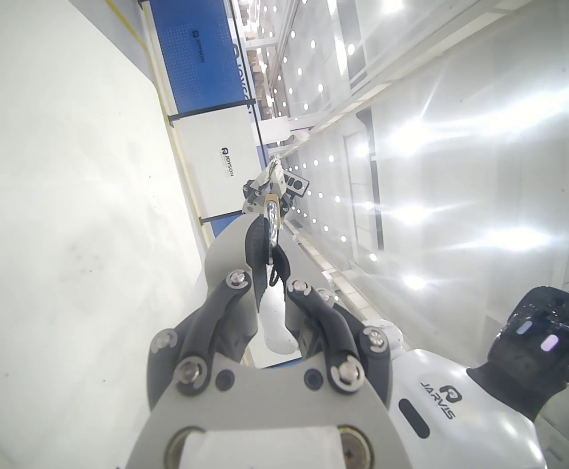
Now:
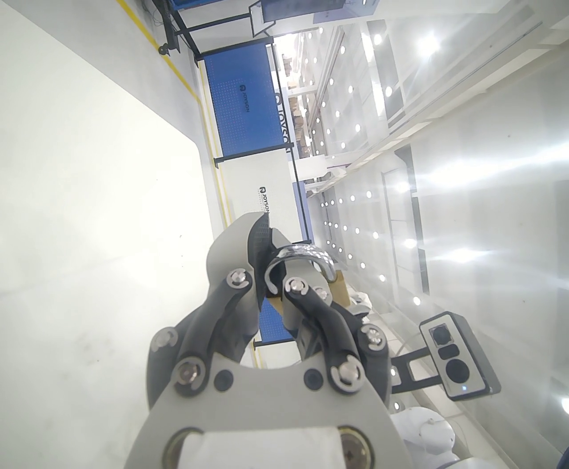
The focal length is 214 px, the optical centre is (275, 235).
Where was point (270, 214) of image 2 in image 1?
[235, 177]
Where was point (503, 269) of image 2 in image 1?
[447, 224]
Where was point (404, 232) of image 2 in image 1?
[363, 195]
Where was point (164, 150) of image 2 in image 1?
[119, 83]
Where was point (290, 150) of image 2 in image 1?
[252, 110]
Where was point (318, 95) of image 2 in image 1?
[278, 49]
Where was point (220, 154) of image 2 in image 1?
[175, 111]
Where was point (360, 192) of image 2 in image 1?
[323, 157]
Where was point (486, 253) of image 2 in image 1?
[435, 213]
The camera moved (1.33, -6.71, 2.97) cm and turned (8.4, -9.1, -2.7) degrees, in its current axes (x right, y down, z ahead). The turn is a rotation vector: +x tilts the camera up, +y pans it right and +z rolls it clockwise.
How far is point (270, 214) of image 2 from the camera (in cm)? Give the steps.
In image 1: (235, 177)
Lens distortion: small
Corrected for the turn = (235, 177) rotated by (-8.4, 9.1, 2.7) degrees = (272, 209)
Shift in y = 209 - 214 = -5 px, too small to triangulate
Estimated depth ≈ 314.6 cm
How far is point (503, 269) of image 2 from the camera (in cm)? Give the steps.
In image 1: (447, 224)
Lens distortion: too large to triangulate
Estimated depth ≈ 269.2 cm
